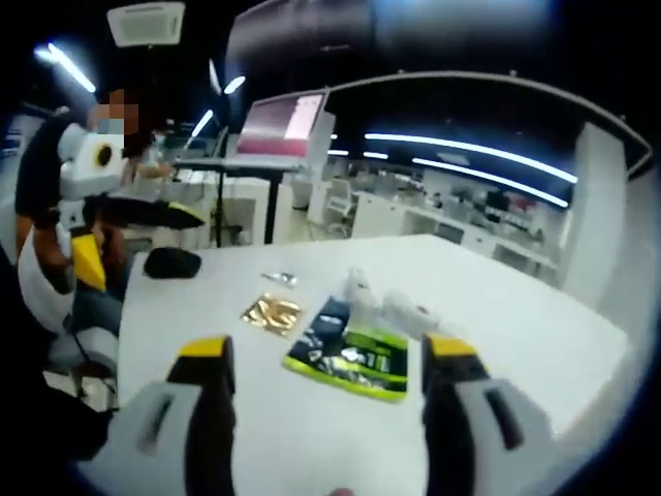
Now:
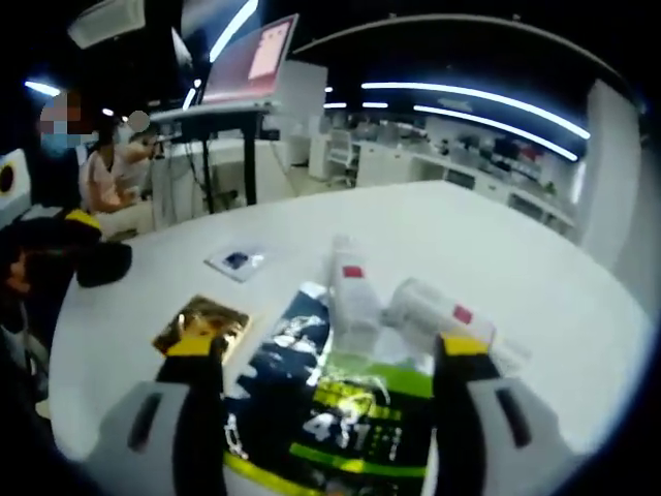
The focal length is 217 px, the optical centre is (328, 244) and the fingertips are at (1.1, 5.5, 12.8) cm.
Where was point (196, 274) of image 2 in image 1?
[258, 281]
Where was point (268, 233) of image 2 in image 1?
[301, 263]
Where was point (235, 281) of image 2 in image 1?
[287, 287]
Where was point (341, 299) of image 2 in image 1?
[359, 296]
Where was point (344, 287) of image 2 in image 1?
[360, 292]
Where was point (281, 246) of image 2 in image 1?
[313, 271]
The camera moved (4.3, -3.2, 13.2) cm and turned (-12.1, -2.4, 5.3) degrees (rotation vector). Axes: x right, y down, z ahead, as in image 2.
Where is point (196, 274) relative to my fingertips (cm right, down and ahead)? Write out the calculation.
Match in image 1: (258, 281)
Lens distortion: too large to triangulate
Depth by eye ≈ 18.6 cm
Right of the camera ≈ -13.1 cm
Down from the camera ≈ 2.9 cm
Offset = (right, down, depth) - fingertips = (-13.1, 2.9, 18.6) - (1.1, 5.5, 12.8) = (-14.2, -2.6, 5.8) cm
Is that point where the fingertips would close? no
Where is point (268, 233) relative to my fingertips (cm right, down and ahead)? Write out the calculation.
Match in image 1: (301, 263)
Lens distortion: small
Corrected for the turn = (301, 263) rotated by (12.1, 2.4, -5.3) degrees = (310, 219)
Disparity in x = 310 - 268 = 42 px
Pixels from centre = 310 - 328 = -18 px
Depth = (focal length · move right - pixels from centre · move ahead) / disparity = (217 · 4.3 - (-18) · 13.2) / 42 = (933.1 - (-237.6)) / 42 = 1170.7 / 42 = 27.9 cm
Right of the camera ≈ -8.0 cm
Down from the camera ≈ -1.6 cm
Offset = (right, down, depth) - fingertips = (-8.0, -1.6, 27.9) - (1.1, 5.5, 12.8) = (-9.1, -7.1, 15.1) cm
Is that point where the fingertips would close? no
